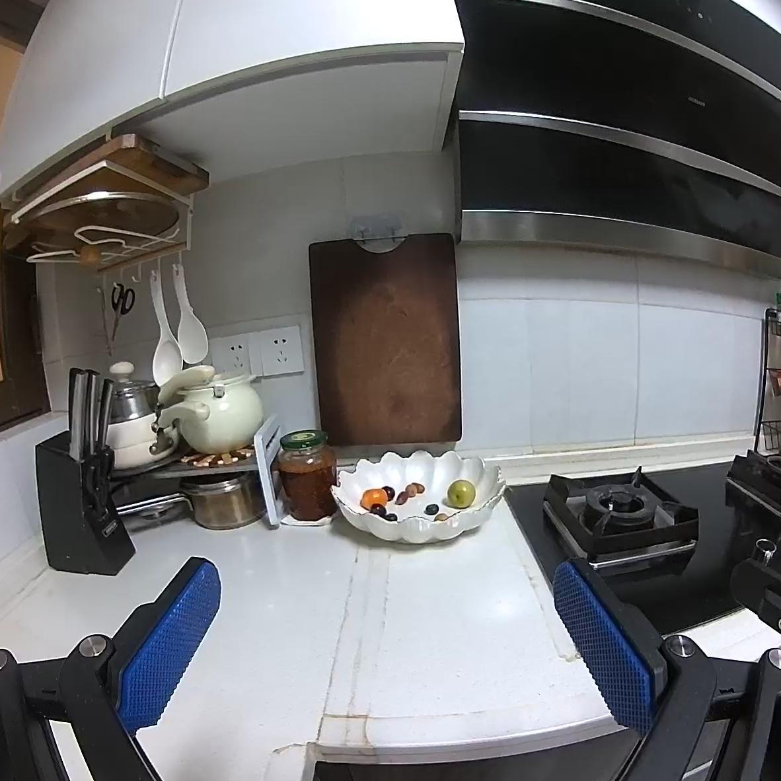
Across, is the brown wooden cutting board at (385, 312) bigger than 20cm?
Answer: Yep
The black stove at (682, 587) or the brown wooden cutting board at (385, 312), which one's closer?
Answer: The black stove
